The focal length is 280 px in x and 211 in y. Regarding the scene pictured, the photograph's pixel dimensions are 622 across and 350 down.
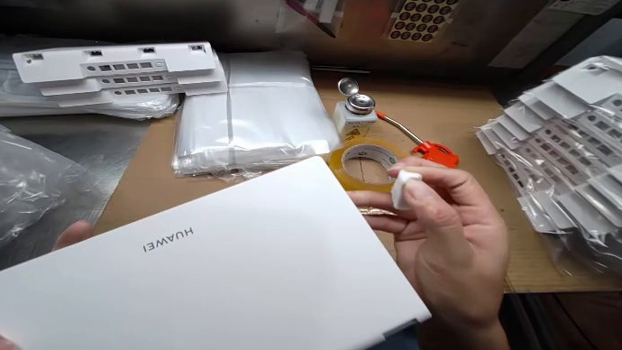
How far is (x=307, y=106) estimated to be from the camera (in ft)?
1.435

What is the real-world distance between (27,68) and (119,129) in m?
0.142

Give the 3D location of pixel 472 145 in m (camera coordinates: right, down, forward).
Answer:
(0.286, -0.070, 0.494)

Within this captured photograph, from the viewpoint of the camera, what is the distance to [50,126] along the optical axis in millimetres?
420

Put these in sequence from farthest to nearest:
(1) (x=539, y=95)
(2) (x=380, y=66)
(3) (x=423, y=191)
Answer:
1. (2) (x=380, y=66)
2. (1) (x=539, y=95)
3. (3) (x=423, y=191)

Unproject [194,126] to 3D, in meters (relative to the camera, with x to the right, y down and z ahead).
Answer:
(-0.166, -0.092, 0.392)

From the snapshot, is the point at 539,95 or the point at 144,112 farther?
the point at 144,112

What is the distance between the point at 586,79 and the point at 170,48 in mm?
513

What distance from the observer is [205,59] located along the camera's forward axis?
1.204ft

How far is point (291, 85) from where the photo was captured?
45.7 cm

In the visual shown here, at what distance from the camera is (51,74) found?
326mm

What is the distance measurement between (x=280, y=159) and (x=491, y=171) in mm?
347

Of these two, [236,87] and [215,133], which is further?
[236,87]

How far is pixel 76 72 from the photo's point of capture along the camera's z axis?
332 millimetres

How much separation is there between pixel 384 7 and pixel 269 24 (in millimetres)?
217

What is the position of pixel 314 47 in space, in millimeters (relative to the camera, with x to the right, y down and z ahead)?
(7, -333, 510)

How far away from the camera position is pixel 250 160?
386mm

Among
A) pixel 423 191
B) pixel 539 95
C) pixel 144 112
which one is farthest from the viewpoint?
pixel 144 112

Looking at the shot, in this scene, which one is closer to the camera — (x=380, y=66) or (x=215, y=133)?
(x=215, y=133)

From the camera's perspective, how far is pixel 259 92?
1.432ft

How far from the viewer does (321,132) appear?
41.1 centimetres

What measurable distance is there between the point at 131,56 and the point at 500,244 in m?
0.467

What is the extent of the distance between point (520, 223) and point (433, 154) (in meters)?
0.169
